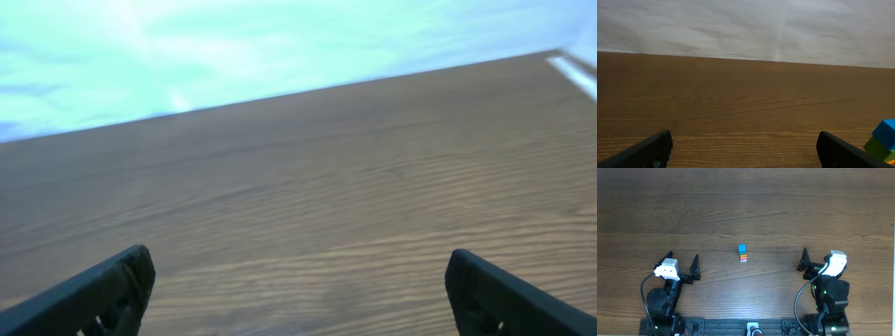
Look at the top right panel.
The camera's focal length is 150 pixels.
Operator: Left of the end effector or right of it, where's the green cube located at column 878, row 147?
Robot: Right.
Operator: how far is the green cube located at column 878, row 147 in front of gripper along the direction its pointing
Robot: 8.8 cm.
